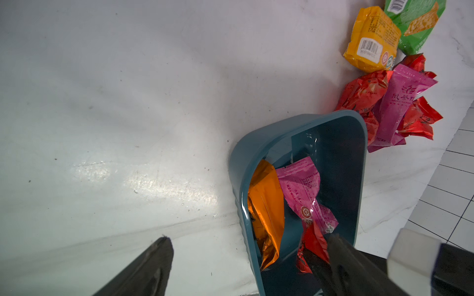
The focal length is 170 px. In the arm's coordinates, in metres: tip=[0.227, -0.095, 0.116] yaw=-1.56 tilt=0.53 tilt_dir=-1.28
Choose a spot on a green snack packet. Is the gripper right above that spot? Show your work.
Green snack packet: pixel (415, 15)
Going straight down, the gripper lands at: (196, 171)
Error right in the picture: about 0.290 m
Error up in the picture: about 0.161 m
Picture right, in the arm's axes = (cos(yaw), sin(yaw)) = (cos(-1.56), sin(-1.56)) = (0.011, -1.000)
Picture up, in the arm's axes = (-sin(yaw), cos(yaw)) = (1.000, 0.011)
Move = error right * picture right + error up * picture up = 0.290 * (0.011, -1.000) + 0.161 * (1.000, 0.011) = (0.164, -0.288) m
Target = tip + move = (0.227, -0.095) + (0.164, -0.288) = (0.391, -0.383) m
Length of the move = sqrt(0.164^2 + (-0.288)^2) = 0.331 m
Lined up (within 0.02 m)? 0.331 >= 0.02, so no
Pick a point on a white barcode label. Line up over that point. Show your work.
White barcode label: pixel (369, 50)
Going straight down, the gripper lands at: (196, 171)
Error right in the picture: about 0.214 m
Error up in the picture: about 0.118 m
Picture right, in the arm's axes = (cos(yaw), sin(yaw)) = (cos(-1.56), sin(-1.56)) = (0.011, -1.000)
Picture up, in the arm's axes = (-sin(yaw), cos(yaw)) = (1.000, 0.011)
Move = error right * picture right + error up * picture up = 0.214 * (0.011, -1.000) + 0.118 * (1.000, 0.011) = (0.120, -0.213) m
Target = tip + move = (0.227, -0.095) + (0.120, -0.213) = (0.347, -0.308) m
Length of the move = sqrt(0.120^2 + (-0.213)^2) = 0.244 m
Lined up already (within 0.02 m)? 0.244 >= 0.02, so no
